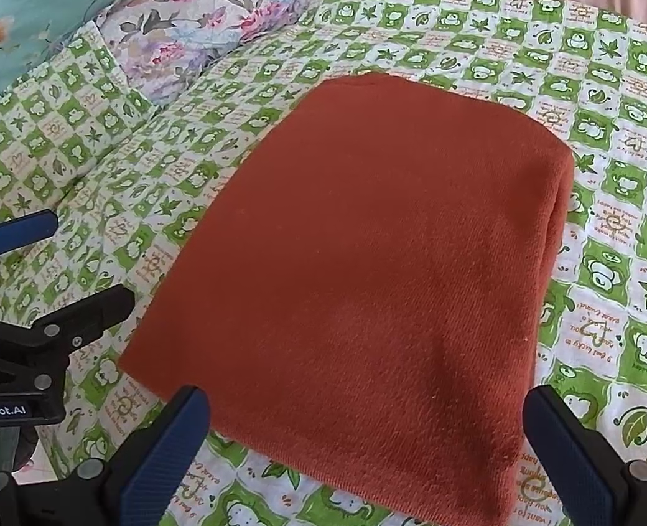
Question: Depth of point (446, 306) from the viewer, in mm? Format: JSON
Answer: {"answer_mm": 175}

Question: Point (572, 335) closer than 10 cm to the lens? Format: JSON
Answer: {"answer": false}

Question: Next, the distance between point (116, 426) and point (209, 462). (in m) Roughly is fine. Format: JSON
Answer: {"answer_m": 0.08}

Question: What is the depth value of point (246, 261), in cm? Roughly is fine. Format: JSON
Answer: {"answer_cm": 23}

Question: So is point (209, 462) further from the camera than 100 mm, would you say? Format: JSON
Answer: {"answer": true}

